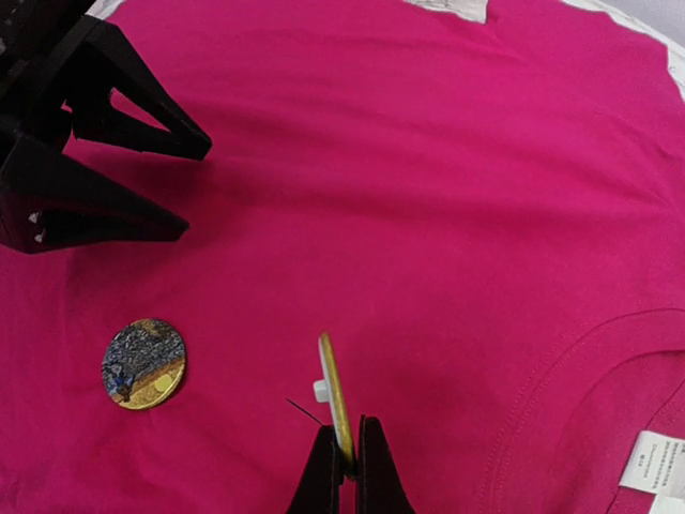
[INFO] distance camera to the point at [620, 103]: 0.182 metres
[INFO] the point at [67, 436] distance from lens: 0.132 metres
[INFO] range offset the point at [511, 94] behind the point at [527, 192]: 0.031 metres
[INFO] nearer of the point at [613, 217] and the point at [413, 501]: the point at [413, 501]
